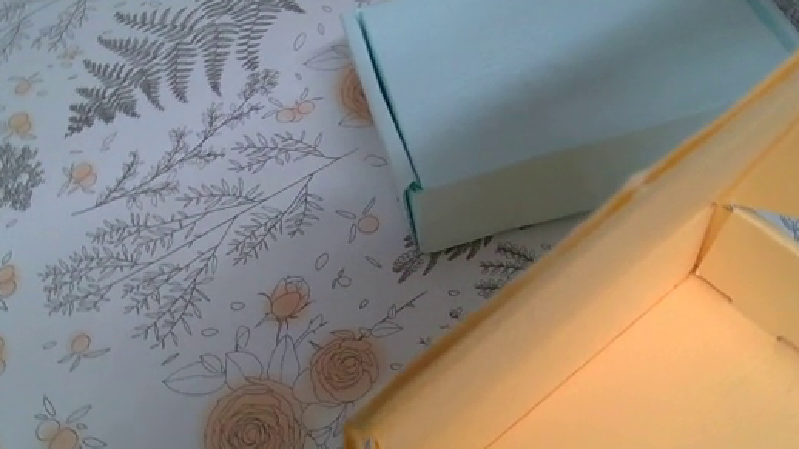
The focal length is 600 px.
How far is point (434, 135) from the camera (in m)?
0.221
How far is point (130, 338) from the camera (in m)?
0.252
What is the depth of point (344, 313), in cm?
24.2
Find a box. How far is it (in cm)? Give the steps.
Pixel: (526, 84)
Edges: (382, 136), (783, 18)
Span in the image = √((783 − 382)² + (136 − 18)²) = 418 px
Real span ≈ 15.3 cm
Distance = focal length × real span ÷ span in the image = 600 × 15.3 ÷ 418 = 22.0 cm
